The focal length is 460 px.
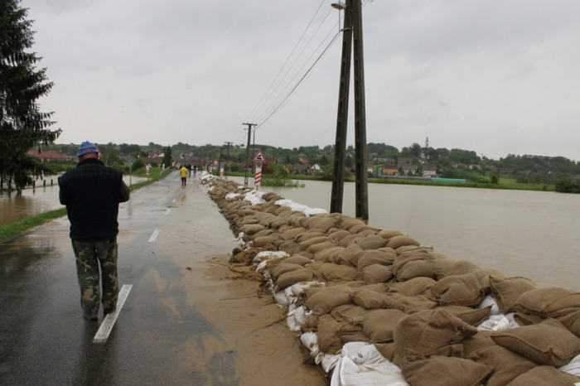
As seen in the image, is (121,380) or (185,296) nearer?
(121,380)

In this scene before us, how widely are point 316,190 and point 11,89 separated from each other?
28.8m

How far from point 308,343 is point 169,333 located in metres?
1.38

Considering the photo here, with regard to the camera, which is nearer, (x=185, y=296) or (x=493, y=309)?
(x=493, y=309)

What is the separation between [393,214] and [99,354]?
20.8m

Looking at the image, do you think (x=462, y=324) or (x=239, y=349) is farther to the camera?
(x=239, y=349)

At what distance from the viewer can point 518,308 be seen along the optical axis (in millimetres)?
3412

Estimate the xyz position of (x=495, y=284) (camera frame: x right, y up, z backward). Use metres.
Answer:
(1.72, -0.77, -3.81)

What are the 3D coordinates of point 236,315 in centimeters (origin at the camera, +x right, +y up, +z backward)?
(-59, -136, -505)

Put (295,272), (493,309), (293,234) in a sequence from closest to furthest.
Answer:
1. (493,309)
2. (295,272)
3. (293,234)

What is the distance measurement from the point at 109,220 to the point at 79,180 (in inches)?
19.7

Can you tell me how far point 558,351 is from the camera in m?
2.61

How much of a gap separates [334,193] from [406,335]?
916cm

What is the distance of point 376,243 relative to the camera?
6.08 meters

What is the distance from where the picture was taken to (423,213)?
24.6 m

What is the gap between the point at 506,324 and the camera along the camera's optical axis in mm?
3334

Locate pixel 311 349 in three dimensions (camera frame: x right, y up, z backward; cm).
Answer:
(19, -134, -387)

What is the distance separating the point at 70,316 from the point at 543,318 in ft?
14.2

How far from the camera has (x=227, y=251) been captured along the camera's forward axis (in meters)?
9.02

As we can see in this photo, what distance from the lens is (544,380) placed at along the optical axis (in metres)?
2.43

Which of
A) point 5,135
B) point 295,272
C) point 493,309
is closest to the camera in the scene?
point 493,309

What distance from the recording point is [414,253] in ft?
17.2

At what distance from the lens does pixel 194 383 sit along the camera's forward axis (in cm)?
340
